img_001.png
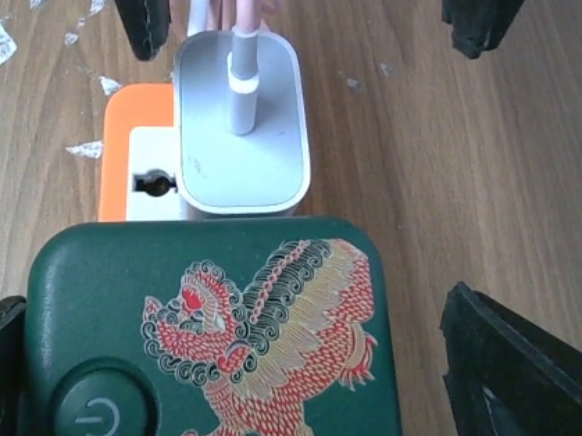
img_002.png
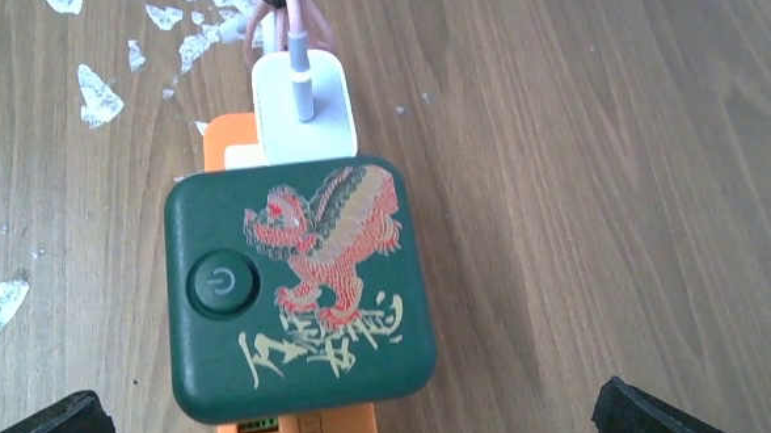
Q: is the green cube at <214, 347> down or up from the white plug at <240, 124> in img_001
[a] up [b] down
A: [b]
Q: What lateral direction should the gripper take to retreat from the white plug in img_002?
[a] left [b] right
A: [b]
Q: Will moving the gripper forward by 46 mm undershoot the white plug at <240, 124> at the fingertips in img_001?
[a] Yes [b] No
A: [b]
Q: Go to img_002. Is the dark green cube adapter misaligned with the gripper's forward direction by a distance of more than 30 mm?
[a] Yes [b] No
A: [b]
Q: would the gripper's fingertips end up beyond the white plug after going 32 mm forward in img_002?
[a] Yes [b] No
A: [b]
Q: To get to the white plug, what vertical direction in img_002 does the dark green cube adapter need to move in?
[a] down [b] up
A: [b]
